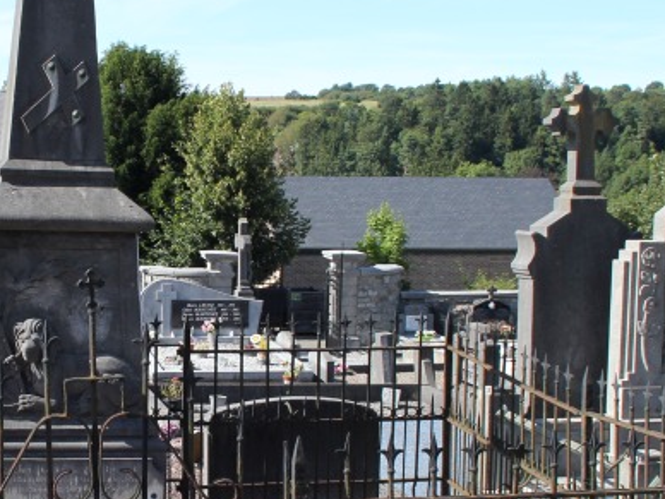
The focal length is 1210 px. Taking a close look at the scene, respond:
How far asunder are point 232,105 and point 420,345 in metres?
23.4

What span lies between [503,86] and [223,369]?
6890 centimetres

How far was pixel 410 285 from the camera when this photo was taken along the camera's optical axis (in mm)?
42360

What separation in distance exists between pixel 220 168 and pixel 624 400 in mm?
20439

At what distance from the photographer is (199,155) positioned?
31552mm

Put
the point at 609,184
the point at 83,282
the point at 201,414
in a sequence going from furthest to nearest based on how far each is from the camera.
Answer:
the point at 609,184 > the point at 201,414 > the point at 83,282

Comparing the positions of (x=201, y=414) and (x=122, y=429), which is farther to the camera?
(x=201, y=414)

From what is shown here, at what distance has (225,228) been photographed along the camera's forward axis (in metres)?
31.2

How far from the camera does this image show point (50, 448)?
248 inches

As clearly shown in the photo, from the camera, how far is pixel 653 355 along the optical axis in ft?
40.5

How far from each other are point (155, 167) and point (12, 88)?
28469 millimetres

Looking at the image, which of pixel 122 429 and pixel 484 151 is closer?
pixel 122 429

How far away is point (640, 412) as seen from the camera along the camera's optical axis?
1208 cm

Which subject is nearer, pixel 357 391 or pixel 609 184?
pixel 357 391

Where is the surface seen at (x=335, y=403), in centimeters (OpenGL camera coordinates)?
(1, -117, -926)

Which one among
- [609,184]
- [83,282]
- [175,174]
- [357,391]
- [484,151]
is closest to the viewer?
[83,282]

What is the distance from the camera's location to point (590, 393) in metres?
12.2

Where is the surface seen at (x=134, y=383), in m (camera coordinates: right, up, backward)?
(-1.23, -0.83, -7.45)

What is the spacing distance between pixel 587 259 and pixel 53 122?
22.4 ft

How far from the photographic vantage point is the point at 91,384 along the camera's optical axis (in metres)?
7.17

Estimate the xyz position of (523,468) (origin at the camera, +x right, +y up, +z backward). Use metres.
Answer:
(1.34, -1.57, -8.90)

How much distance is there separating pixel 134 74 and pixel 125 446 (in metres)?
29.8

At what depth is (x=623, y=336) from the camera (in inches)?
483
